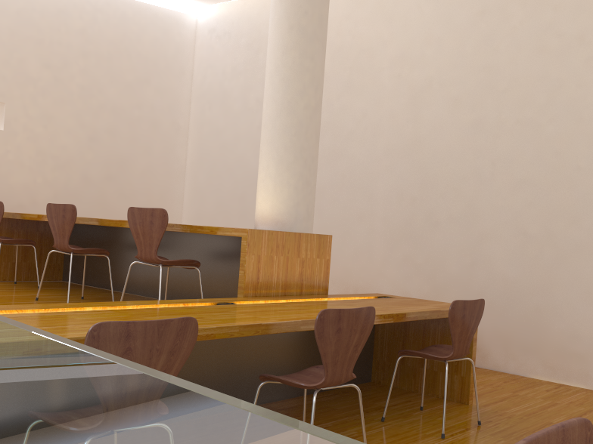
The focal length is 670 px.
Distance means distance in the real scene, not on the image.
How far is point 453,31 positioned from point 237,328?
4137mm

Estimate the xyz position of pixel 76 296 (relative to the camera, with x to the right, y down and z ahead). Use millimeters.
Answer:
(-1689, 573, 5149)

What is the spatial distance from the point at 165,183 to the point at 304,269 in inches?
162

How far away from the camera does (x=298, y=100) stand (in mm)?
4689

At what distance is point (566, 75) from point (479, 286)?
179 cm

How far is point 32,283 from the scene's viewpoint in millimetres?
5879

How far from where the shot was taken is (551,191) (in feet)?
16.9

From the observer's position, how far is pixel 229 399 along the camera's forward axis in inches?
30.6

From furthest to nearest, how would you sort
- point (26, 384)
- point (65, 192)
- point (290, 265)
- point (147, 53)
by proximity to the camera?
point (147, 53), point (65, 192), point (290, 265), point (26, 384)

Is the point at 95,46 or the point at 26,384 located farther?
the point at 95,46

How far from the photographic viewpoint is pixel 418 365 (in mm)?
4357

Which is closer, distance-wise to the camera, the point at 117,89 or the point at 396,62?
the point at 396,62

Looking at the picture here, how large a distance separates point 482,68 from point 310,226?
6.96 feet

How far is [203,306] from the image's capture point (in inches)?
123

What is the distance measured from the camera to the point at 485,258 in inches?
216

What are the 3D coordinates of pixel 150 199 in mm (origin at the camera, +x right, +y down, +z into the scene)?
(-1663, -254, 7657)

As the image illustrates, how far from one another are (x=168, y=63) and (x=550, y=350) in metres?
5.17

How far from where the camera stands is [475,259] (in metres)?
5.53

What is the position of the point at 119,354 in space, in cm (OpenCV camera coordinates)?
(-49, 37, 184)

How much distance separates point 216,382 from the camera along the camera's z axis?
3499 millimetres

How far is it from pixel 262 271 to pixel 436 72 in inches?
117

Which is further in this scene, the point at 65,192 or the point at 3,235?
the point at 65,192

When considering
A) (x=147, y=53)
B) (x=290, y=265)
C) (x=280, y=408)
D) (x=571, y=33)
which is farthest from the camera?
(x=147, y=53)
